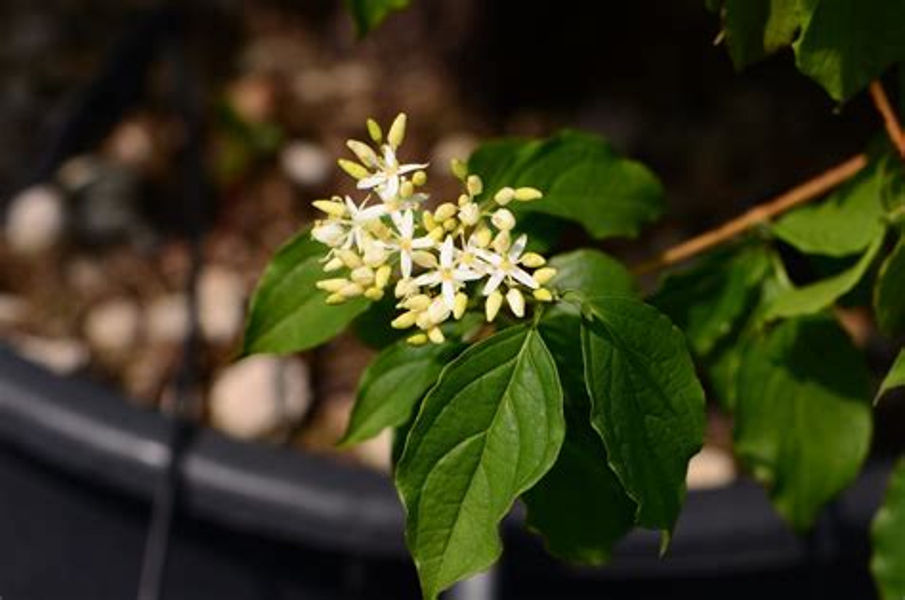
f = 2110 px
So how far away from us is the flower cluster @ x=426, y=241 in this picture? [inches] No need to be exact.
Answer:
15in.
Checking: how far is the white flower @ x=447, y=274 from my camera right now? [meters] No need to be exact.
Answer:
0.39m.
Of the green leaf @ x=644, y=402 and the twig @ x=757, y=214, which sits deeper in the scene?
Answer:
The twig.
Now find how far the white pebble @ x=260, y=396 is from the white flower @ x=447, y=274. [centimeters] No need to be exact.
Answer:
38cm.
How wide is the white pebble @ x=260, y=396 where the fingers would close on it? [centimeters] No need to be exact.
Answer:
3cm.
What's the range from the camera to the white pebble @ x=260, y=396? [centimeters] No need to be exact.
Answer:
76cm.
